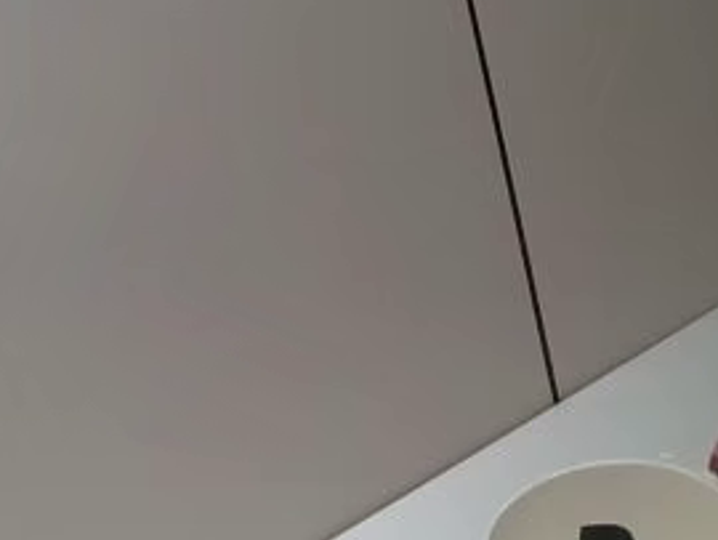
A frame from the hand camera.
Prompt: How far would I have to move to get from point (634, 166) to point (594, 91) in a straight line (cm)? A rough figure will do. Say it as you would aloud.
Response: Six centimetres

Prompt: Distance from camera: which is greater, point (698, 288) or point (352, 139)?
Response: Point (698, 288)

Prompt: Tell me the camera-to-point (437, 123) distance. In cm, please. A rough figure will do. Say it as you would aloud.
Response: Fifty-six centimetres

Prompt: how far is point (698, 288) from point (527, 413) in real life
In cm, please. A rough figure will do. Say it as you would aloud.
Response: Fifteen centimetres

